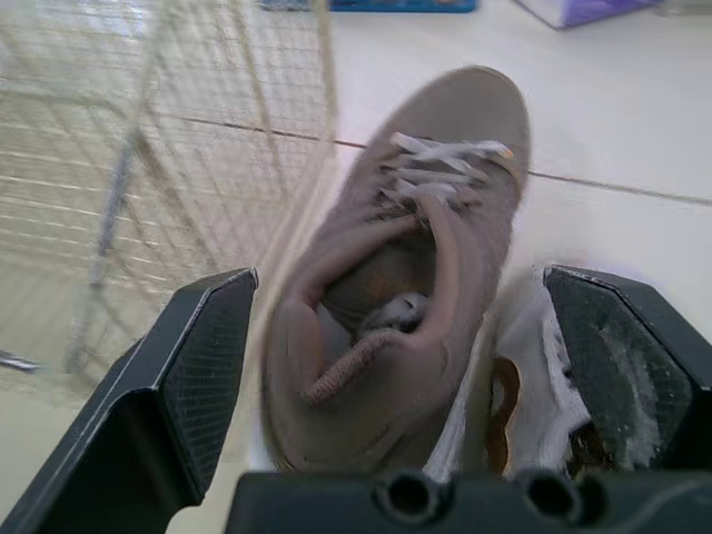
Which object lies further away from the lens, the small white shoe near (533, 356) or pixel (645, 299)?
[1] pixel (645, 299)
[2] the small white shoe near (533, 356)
[2]
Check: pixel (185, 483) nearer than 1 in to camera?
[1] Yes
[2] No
[2]
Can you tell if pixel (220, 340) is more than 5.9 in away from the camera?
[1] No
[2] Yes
[1]
